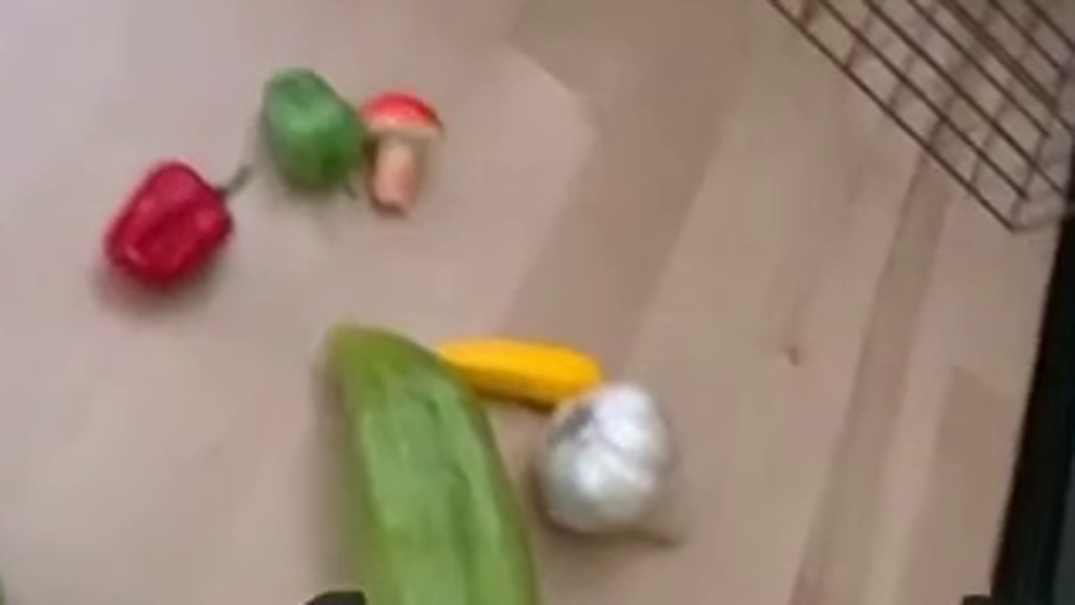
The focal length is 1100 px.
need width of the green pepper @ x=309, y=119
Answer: 0.029 m
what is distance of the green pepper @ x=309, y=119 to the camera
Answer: 0.336 m
